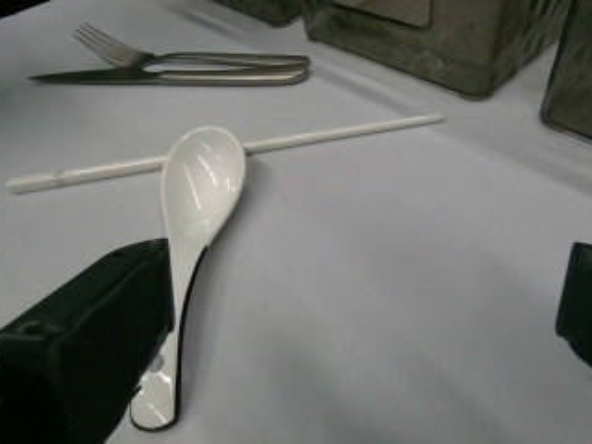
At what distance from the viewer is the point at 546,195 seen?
0.162 metres

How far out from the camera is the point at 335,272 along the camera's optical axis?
0.528 feet

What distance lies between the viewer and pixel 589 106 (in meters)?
0.167

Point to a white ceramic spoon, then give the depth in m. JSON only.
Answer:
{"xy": [195, 198], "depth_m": 0.192}

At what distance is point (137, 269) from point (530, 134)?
7.41 inches

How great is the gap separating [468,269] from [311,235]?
6.6cm

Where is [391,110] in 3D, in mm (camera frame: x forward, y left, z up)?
(220, -53, 62)

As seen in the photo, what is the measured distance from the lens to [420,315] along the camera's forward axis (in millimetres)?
141

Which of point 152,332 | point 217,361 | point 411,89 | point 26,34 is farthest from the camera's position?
point 26,34

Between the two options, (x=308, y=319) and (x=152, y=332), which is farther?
(x=308, y=319)

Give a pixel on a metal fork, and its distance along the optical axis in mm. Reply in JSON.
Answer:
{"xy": [182, 60], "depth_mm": 309}

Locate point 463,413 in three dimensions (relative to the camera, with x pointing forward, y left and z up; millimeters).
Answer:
(119, -51, -58)

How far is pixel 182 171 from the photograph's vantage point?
7.87 inches

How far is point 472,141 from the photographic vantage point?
0.628 feet

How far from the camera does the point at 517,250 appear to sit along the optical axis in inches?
5.86

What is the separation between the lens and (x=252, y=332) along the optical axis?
0.153 metres

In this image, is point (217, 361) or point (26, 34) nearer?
point (217, 361)

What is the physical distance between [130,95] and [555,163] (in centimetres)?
27.2

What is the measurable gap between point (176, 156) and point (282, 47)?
14.2 cm
